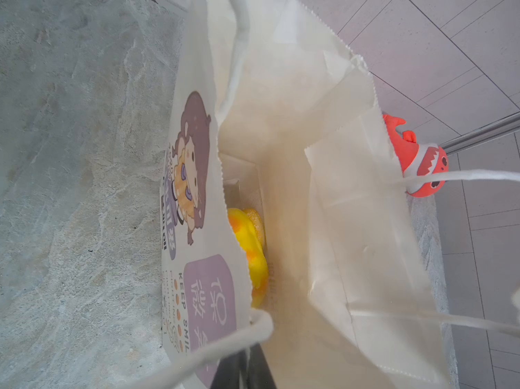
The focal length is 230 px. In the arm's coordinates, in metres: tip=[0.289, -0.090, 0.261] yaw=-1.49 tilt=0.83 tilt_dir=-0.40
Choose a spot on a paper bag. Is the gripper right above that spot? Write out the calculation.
Paper bag: at (298, 153)
Spot straight below the gripper: (210, 331)
Error right in the picture ≈ 0.109 m
Error up in the picture ≈ 0.145 m
Picture right, in the arm's axes = (cos(yaw), sin(yaw)) = (cos(-1.49), sin(-1.49)) = (0.081, -0.997)
Picture up, in the arm's axes = (-sin(yaw), cos(yaw)) = (0.997, 0.081)
Move = error right * picture right + error up * picture up = 0.109 * (0.081, -0.997) + 0.145 * (0.997, 0.081) = (0.153, -0.097) m
Target = tip + move = (0.289, -0.090) + (0.153, -0.097) = (0.442, -0.187) m
Length of the move = sqrt(0.153^2 + (-0.097)^2) = 0.181 m
Lined up (within 0.02 m)? 0.181 >= 0.02, so no
